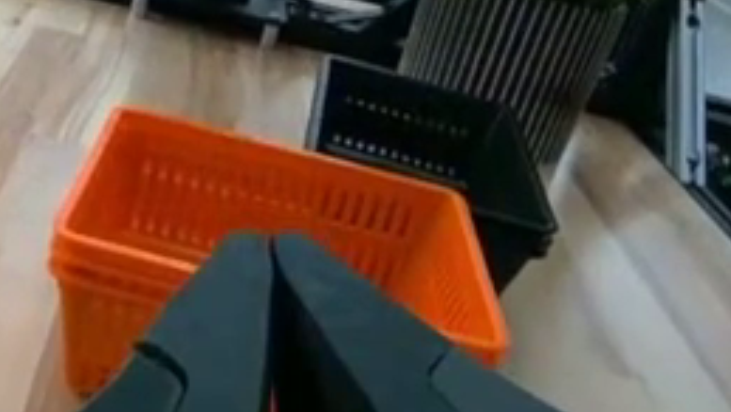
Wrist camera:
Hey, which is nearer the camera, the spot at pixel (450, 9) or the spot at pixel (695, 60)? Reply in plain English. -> The spot at pixel (450, 9) and the spot at pixel (695, 60) differ in depth, and the closer of them is the spot at pixel (450, 9).
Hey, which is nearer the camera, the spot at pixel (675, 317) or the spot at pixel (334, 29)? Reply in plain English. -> The spot at pixel (675, 317) and the spot at pixel (334, 29) differ in depth, and the closer of them is the spot at pixel (675, 317).
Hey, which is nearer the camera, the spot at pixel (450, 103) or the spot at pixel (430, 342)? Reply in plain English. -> The spot at pixel (450, 103) and the spot at pixel (430, 342) differ in depth, and the closer of them is the spot at pixel (430, 342).
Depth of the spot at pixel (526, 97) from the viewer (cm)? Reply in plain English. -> The z-distance from the camera to the spot at pixel (526, 97) is 63.2 cm.
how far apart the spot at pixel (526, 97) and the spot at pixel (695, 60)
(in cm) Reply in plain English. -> The real-world distance between the spot at pixel (526, 97) and the spot at pixel (695, 60) is approximately 21.7 cm.
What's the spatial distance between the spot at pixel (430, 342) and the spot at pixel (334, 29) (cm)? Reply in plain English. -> The straight-line distance between the spot at pixel (430, 342) and the spot at pixel (334, 29) is 68.8 cm.
